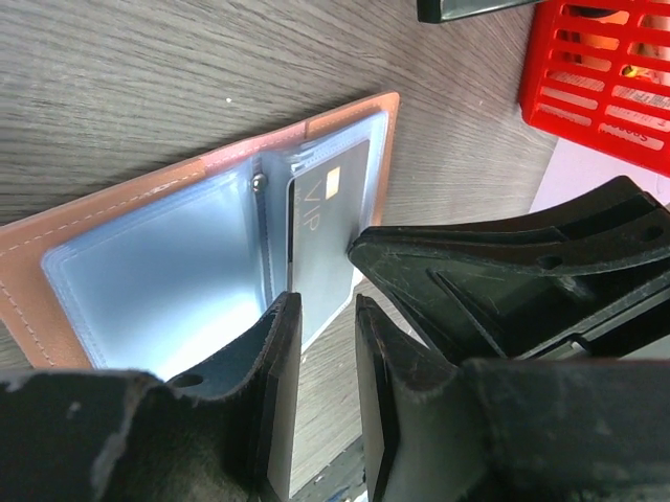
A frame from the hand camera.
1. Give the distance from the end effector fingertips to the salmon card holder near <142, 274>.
Approximately 2.5 inches
